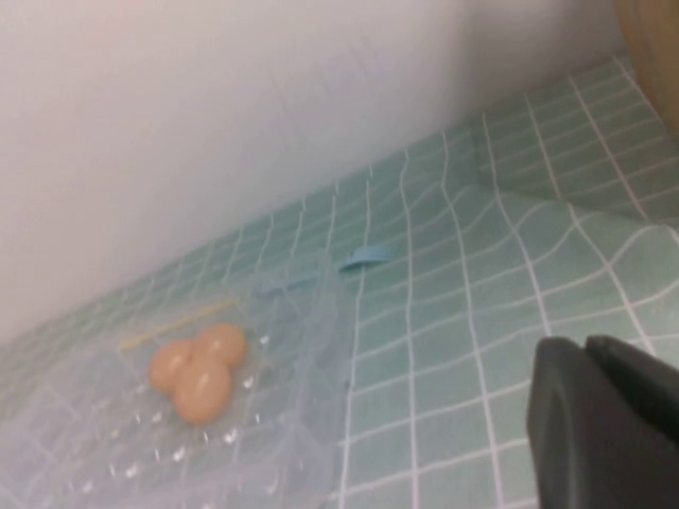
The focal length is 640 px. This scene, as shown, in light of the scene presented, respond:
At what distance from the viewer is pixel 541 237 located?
0.482 meters

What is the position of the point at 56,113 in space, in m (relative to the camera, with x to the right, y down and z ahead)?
(-0.343, -0.186, 0.810)

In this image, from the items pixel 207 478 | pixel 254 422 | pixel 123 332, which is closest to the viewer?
pixel 207 478

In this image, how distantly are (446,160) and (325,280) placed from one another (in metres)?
0.276

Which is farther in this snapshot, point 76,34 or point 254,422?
point 76,34

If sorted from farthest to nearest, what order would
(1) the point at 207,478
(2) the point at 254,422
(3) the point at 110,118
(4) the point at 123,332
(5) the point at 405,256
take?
(3) the point at 110,118 > (4) the point at 123,332 > (5) the point at 405,256 > (2) the point at 254,422 > (1) the point at 207,478

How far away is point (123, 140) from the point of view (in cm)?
82.5

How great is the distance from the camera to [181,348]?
57.3cm

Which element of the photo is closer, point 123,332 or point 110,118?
point 123,332

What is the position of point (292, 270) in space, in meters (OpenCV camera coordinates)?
(-0.037, 0.009, 0.606)

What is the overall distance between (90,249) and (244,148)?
0.936 feet

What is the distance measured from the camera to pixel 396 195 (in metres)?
0.698

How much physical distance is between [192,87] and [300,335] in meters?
0.382

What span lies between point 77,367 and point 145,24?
0.393 meters

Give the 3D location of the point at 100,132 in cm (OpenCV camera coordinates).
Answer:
(-29.3, -16.5, 82.0)

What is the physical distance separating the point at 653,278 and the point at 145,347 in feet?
1.600

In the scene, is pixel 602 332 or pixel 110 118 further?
pixel 110 118

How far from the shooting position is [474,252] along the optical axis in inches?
20.63

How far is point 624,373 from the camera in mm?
99

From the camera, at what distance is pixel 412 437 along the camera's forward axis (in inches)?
15.57

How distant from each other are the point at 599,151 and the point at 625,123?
0.042 m

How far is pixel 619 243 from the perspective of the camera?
16.48 inches

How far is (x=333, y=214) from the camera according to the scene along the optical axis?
75.0 centimetres
